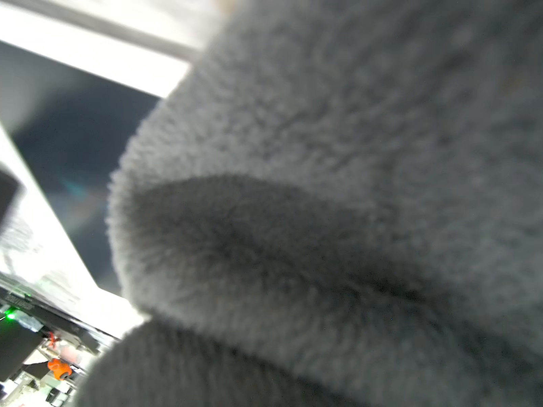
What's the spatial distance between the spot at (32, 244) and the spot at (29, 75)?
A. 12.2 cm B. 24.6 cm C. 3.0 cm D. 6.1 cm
A
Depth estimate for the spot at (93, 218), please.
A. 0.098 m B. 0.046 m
A
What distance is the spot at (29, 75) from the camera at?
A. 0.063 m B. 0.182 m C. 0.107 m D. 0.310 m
A
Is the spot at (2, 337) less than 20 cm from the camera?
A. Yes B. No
B
